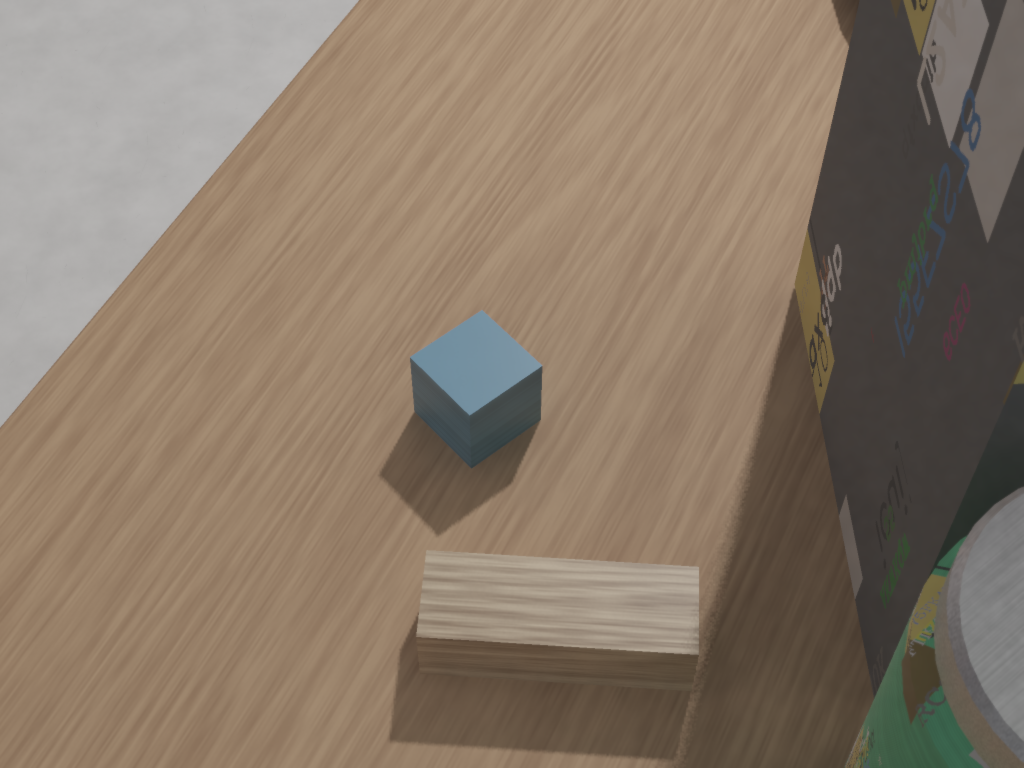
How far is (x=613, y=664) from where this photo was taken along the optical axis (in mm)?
431

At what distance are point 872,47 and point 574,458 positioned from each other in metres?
0.155

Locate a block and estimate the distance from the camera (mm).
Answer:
(559,620), 429 mm

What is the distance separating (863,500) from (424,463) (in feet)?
0.445

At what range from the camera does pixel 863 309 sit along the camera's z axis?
43.8 centimetres

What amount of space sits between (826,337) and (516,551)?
118 millimetres

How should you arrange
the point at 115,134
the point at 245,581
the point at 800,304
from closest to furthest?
1. the point at 245,581
2. the point at 800,304
3. the point at 115,134

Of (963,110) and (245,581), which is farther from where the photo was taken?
(245,581)

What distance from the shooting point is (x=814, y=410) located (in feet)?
1.641

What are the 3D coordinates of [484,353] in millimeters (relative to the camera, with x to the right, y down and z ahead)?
(-8, -9, 477)

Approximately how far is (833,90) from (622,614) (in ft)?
0.833

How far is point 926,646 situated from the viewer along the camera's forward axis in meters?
0.309

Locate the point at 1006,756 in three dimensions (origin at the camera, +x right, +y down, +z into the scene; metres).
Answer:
(0.090, 0.068, 0.283)

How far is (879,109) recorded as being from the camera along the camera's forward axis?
41.5 centimetres

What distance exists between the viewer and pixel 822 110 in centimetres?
58.3

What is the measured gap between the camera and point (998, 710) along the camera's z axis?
28.2cm

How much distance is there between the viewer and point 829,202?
47.5 centimetres

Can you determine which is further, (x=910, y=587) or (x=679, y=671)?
(x=679, y=671)
